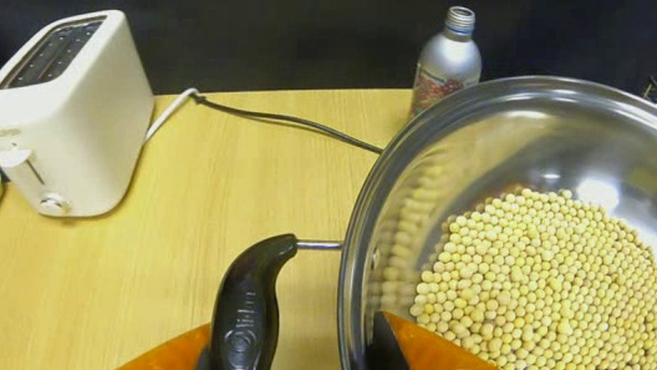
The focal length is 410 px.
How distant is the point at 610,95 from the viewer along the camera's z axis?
19.4cm

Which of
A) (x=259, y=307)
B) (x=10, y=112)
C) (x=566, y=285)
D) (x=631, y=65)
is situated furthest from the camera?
(x=631, y=65)

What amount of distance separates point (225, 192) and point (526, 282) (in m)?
0.30

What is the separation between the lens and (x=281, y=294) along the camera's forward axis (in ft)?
1.05

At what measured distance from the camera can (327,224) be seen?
1.232 ft

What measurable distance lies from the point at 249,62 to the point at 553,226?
0.53 m

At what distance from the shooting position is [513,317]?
0.576 feet

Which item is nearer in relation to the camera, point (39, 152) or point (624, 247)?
point (624, 247)

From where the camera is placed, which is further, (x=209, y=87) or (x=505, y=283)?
(x=209, y=87)

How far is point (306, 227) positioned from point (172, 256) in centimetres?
13.0

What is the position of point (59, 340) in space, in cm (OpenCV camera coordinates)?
(-23.4, 16.3, 26.8)

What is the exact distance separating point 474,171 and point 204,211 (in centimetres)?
26.8

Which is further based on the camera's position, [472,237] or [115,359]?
[115,359]

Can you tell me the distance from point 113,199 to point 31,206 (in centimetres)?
10.2

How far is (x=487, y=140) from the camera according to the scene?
7.93 inches

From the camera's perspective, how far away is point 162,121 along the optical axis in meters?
0.47

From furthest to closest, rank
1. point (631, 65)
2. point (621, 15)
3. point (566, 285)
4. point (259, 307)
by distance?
point (631, 65) > point (621, 15) > point (566, 285) > point (259, 307)

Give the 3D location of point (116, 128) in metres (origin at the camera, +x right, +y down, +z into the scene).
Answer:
(-0.217, -0.062, 0.362)

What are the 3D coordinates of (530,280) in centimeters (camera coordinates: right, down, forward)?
(10.8, 6.0, 18.9)

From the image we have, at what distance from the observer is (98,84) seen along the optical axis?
32.0cm

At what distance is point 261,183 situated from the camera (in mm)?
408

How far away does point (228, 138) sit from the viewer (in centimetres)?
45.4

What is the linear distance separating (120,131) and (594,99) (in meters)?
0.42
